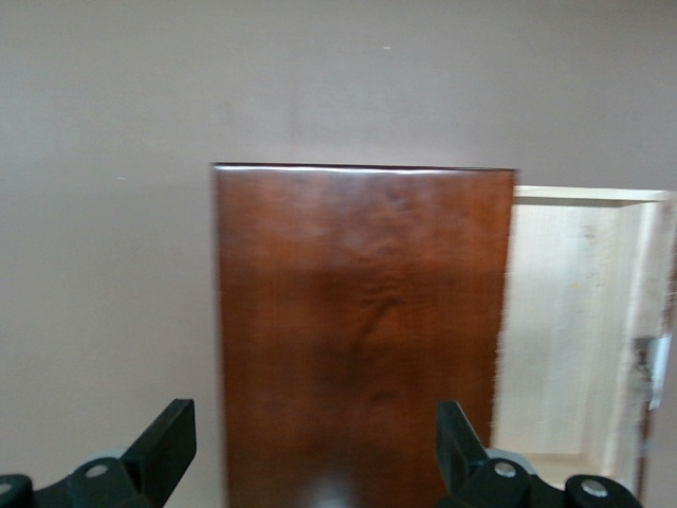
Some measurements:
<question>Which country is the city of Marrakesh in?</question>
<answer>Marrakesh is in Morocco.</answer>
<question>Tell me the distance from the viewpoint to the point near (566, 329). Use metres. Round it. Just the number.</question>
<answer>0.46</answer>
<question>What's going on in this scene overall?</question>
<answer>A glossy reddish-brown wooden panel, which looks like a cabinet door, stands in front of a plain greyish wall. To its right is an open, pale wooden interior with a metal fitting on its side. Two black gripper fingers reach in from the bottom of the view.</answer>
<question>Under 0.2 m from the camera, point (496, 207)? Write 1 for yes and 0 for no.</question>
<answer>0</answer>
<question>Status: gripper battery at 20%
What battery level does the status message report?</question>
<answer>The status message reports a battery level of 20%.</answer>
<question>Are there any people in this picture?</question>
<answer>No, nobody can be seen in the picture.</answer>
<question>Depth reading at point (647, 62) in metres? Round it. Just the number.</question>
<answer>0.51</answer>
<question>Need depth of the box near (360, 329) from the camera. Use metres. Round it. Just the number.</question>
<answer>0.37</answer>
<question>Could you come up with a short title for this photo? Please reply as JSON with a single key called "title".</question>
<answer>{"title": "Open Cabinet Seen Past a Gripper"}</answer>
